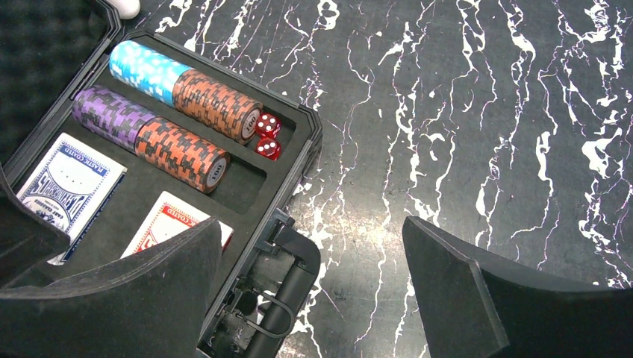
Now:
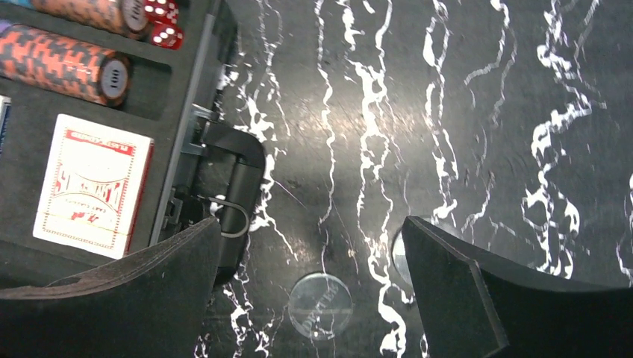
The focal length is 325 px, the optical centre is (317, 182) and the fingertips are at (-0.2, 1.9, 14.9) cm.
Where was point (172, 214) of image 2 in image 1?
[230, 303]
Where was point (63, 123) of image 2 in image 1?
[164, 199]
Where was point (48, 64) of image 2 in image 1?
[173, 152]
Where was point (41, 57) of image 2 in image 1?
[170, 146]
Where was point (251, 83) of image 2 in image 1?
[320, 196]
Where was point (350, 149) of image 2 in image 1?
[398, 275]
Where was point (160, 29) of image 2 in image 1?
[266, 141]
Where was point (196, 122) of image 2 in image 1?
[274, 224]
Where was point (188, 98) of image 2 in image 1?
[274, 202]
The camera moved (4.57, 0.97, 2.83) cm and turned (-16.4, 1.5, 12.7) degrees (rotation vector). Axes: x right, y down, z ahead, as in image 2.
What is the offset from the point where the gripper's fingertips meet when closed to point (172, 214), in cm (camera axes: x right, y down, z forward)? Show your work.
Same point in image 1: (230, 303)
Lens distortion: small
Corrected for the turn = (230, 303) rotated by (16.4, -1.5, -12.7) degrees = (244, 222)
Shift in x = 244 − 172 = 72 px
Pixels from centre = 244 − 317 = -73 px
Depth = (focal length × move right − pixels from centre × move ahead) ÷ shift = (325 × 4.57 − (-73) × 2.83) ÷ 72 = (1485.25 − (-206.59)) ÷ 72 = 1691.84 ÷ 72 = 23.5 cm
Right of the camera = (x − centre x) × depth ÷ focal length = (172 − 317) × 23.5 ÷ 325 = -10.5 cm
Down from the camera = (y − centre y) × depth ÷ focal length = (214 − 182) × 23.5 ÷ 325 = 2.3 cm
From the fingertips = (right, down, depth) − fingertips = (-10.5, 2.3, 23.5) − (-0.2, 1.9, 14.9) = (-10.3, 0.4, 8.6) cm
Is that point where the fingertips would close? no
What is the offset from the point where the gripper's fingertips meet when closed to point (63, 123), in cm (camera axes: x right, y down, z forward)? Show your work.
Same point in image 1: (164, 199)
Lens distortion: small
Corrected for the turn = (164, 199) rotated by (16.4, -1.5, -12.7) degrees = (149, 141)
Shift in x = 149 − 63 = 86 px
Pixels from centre = 149 − 317 = -168 px
Depth = (focal length × move right − pixels from centre × move ahead) ÷ shift = (325 × 4.57 − (-168) × 2.83) ÷ 86 = (1485.25 − (-475.44)) ÷ 86 = 1960.69 ÷ 86 = 22.8 cm
Right of the camera ≈ -18.1 cm
Down from the camera ≈ -4.2 cm
From the fingertips = (right, down, depth) − fingertips = (-18.1, -4.2, 22.8) − (-0.2, 1.9, 14.9) = (-17.9, -6.1, 7.9) cm
Is that point where the fingertips would close? no
